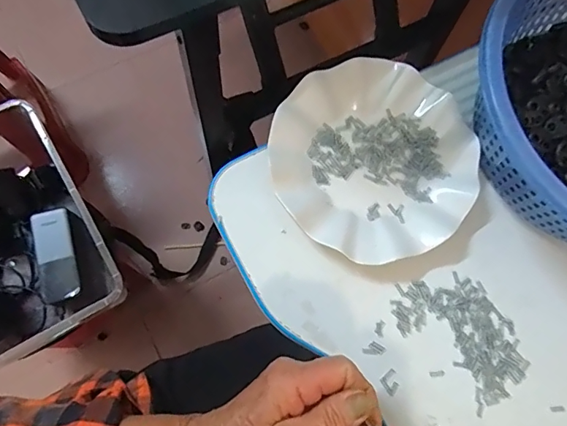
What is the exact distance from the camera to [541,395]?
382 millimetres

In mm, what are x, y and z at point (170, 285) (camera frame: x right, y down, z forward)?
(-260, 166, 1061)

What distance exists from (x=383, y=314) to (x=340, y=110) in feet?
0.63

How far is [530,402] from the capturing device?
380 mm

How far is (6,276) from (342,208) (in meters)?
0.55

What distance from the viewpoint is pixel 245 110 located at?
0.60 m

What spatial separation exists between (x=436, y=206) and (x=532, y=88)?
131mm

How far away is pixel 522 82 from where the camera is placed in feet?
1.33

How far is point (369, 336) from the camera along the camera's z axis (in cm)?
38.8

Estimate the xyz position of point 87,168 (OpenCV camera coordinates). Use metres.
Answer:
(-0.492, -0.111, 1.154)

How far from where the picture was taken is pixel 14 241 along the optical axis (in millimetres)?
713

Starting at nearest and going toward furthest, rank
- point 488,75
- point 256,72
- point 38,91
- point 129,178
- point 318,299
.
point 488,75, point 318,299, point 256,72, point 38,91, point 129,178

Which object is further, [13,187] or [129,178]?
[129,178]

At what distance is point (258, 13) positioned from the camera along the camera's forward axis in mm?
521

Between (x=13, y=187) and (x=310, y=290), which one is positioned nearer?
(x=310, y=290)

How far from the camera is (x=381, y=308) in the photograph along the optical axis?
39.4 centimetres

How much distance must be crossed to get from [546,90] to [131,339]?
0.93m

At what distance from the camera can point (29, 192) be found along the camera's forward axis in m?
0.69

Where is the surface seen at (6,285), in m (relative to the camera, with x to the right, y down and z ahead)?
(-0.407, 0.106, 0.678)

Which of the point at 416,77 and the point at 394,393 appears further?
the point at 416,77

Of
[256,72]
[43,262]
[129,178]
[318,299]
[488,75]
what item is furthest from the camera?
[129,178]

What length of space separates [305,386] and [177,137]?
1.30 m

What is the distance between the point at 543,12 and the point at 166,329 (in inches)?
35.97
